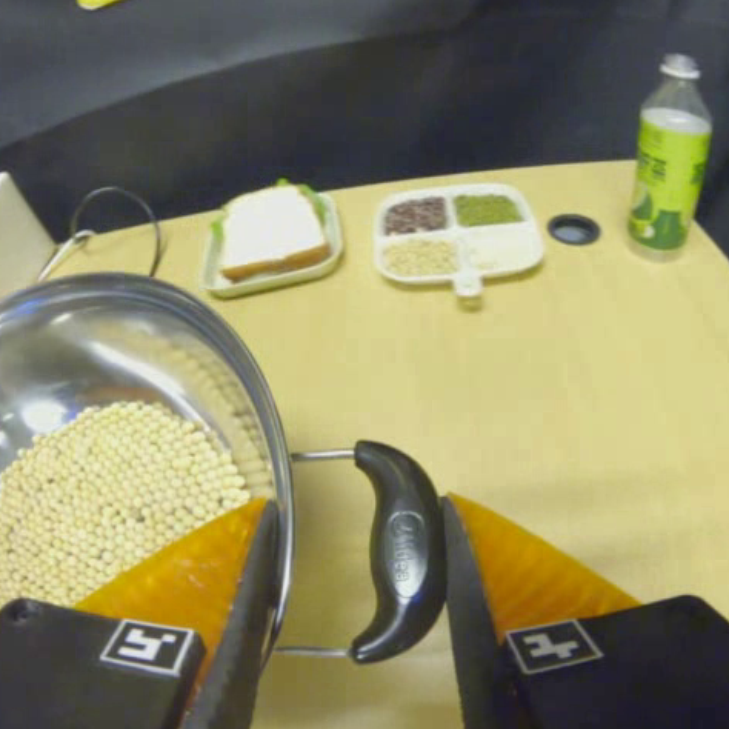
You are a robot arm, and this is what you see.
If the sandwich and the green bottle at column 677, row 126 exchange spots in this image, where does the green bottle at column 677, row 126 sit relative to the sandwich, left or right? Left
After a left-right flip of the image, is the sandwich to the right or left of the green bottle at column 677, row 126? Right
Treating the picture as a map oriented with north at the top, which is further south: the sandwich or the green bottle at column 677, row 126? The sandwich
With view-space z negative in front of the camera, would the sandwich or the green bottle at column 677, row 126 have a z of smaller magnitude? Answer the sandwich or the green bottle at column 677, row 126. The green bottle
